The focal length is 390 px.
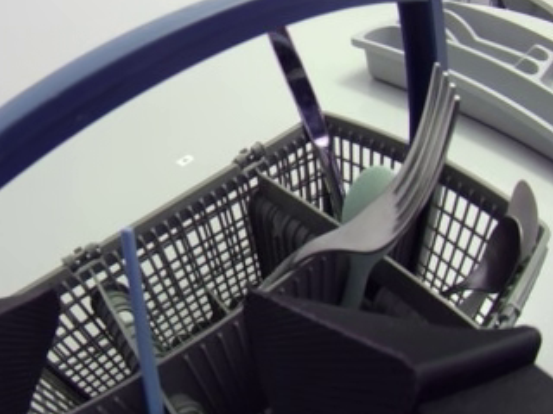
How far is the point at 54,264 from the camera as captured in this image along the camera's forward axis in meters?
0.326

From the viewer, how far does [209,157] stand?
424mm

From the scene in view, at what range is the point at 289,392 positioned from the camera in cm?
8.1

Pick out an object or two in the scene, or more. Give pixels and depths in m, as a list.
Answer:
- dark fork (422, 157): 0.110 m

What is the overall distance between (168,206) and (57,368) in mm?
108

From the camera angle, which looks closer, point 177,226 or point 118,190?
point 177,226

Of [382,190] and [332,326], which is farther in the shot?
[382,190]

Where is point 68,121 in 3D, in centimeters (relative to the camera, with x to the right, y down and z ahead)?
(-3.6, -1.6, 6.1)

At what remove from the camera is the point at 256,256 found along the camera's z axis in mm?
236

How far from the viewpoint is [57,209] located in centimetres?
39.3

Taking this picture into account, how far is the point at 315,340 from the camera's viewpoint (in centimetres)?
7.2

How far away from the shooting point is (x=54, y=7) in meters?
0.470

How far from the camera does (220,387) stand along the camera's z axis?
15.3 centimetres

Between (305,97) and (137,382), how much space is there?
0.546 feet

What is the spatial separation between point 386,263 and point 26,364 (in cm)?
13.3

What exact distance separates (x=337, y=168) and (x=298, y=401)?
0.169 m

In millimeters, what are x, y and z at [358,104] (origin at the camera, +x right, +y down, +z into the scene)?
(106, -122, 467)

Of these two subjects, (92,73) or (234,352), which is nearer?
(92,73)
